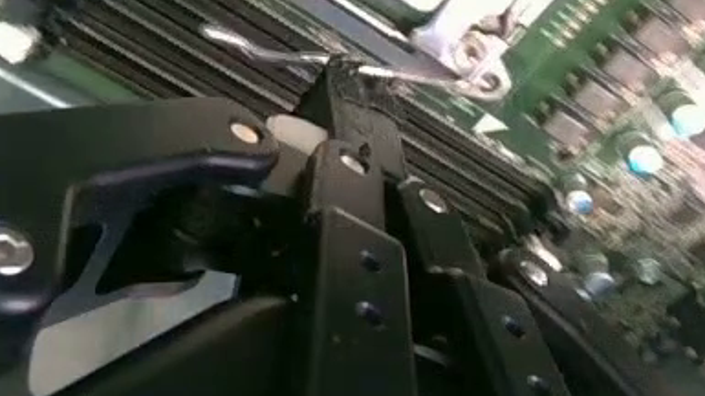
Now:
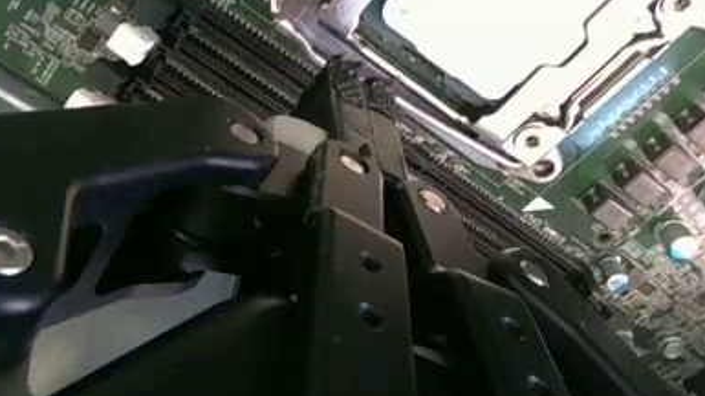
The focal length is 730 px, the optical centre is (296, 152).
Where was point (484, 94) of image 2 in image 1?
[417, 6]
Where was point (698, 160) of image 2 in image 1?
[651, 64]
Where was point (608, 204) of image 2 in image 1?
[561, 117]
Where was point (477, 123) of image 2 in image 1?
[413, 39]
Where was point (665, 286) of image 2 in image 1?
[633, 205]
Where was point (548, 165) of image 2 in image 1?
[494, 80]
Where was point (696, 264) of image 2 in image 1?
[663, 180]
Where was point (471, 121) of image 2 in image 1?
[407, 37]
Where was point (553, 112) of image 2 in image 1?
[493, 23]
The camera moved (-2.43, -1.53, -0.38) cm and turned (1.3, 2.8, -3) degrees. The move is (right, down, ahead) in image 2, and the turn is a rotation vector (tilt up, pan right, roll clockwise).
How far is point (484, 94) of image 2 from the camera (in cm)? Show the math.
Same point in image 1: (417, 6)
Lens distortion: small
Corrected for the turn = (417, 6) rotated by (-1.3, -2.8, 3) degrees = (387, 30)
Parallax in x = 387 − 484 = -97 px
Pixels from centre = 387 − 296 = 91 px
Depth = (focal length × move right − pixels from centre × move ahead) ÷ parallax = (730 × (-2.43) − 91 × (-0.38)) ÷ (-97) = (-1773.9 − (-34.58)) ÷ (-97) = -1739.32 ÷ (-97) = 17.9 cm
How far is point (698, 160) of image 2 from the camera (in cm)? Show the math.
Same point in image 1: (651, 64)
Lens distortion: small
Corrected for the turn = (651, 64) rotated by (-1.3, -2.8, 3) degrees = (611, 100)
Parallax in x = 611 − 698 = -87 px
Pixels from centre = 611 − 296 = 315 px
Depth = (focal length × move right − pixels from centre × move ahead) ÷ parallax = (730 × (-2.43) − 315 × (-0.38)) ÷ (-87) = (-1773.9 − (-119.7)) ÷ (-87) = -1654.2 ÷ (-87) = 19.0 cm
